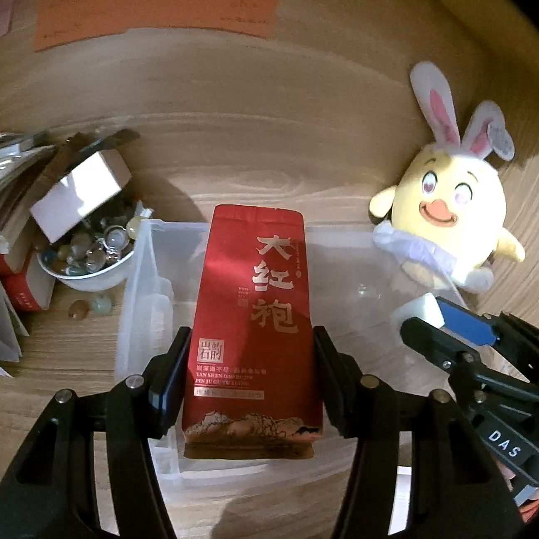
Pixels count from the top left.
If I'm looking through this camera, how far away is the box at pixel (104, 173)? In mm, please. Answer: 143 mm
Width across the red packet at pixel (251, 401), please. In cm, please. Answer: 5 cm
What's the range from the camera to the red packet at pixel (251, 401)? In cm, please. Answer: 9 cm
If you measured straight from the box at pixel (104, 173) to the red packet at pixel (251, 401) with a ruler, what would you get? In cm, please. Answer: 16 cm
